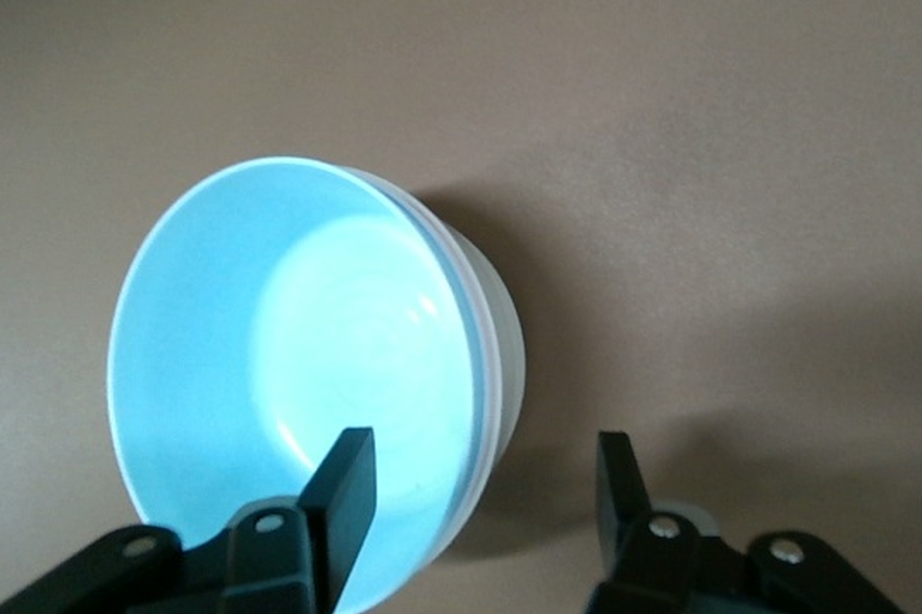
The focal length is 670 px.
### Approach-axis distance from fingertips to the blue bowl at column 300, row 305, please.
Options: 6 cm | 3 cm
6 cm

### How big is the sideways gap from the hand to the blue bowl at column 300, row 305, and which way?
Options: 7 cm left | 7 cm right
7 cm left

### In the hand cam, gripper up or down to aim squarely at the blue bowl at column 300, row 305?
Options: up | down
up

